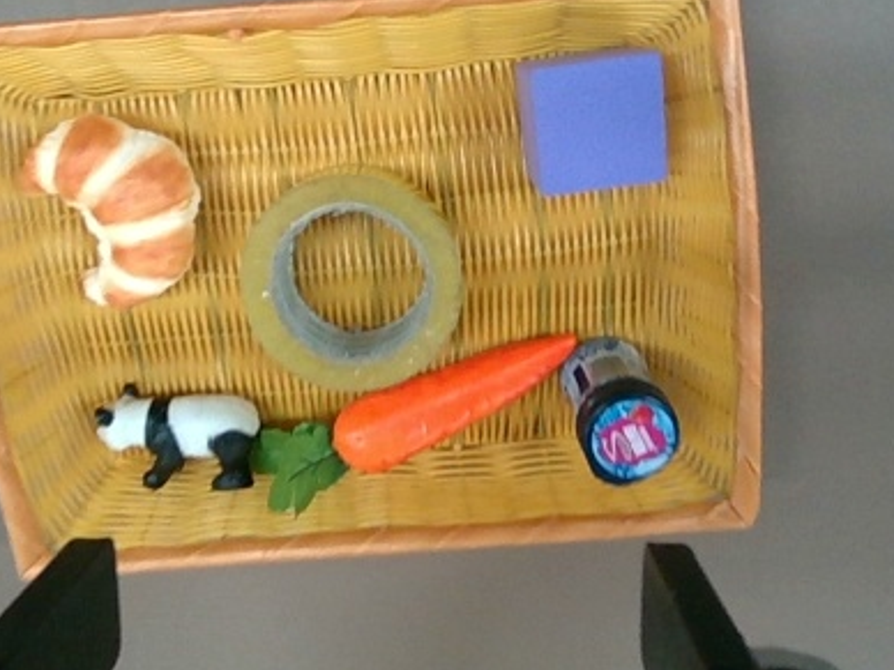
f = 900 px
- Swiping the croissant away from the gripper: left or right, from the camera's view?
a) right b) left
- b)
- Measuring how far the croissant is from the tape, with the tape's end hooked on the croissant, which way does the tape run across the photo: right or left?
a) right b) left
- a)
